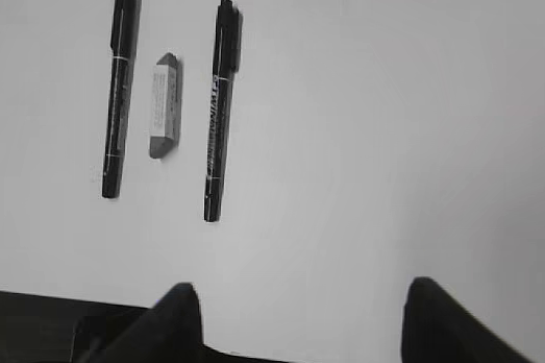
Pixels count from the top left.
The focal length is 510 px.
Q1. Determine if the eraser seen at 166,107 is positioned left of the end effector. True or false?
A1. True.

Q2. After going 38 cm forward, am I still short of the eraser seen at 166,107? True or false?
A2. False.

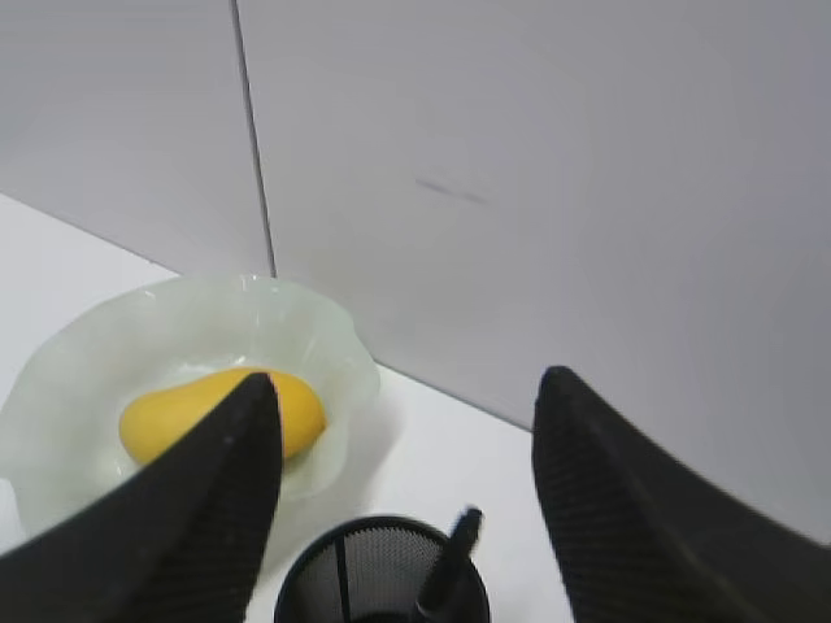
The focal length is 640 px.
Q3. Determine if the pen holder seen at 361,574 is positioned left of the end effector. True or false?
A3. True.

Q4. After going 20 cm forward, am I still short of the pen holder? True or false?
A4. False.

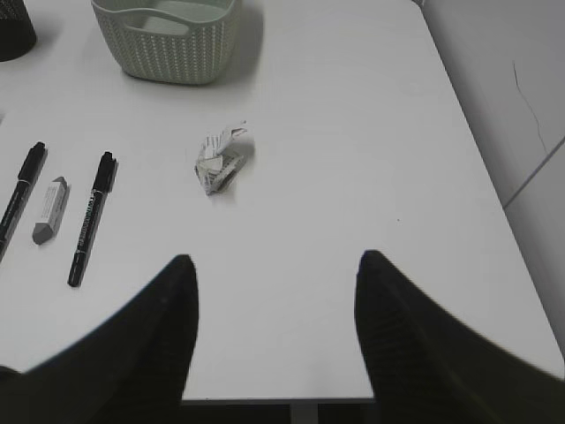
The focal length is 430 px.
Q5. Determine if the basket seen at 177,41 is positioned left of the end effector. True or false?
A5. True.

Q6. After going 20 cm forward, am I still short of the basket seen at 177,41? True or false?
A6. True.

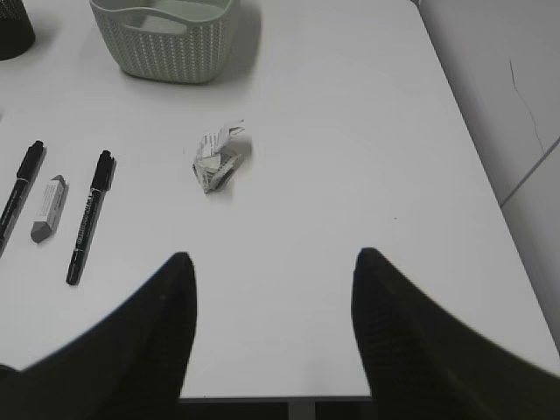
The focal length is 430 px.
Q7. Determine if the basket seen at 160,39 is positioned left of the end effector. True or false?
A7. True.

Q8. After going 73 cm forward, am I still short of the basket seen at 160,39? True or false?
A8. False.

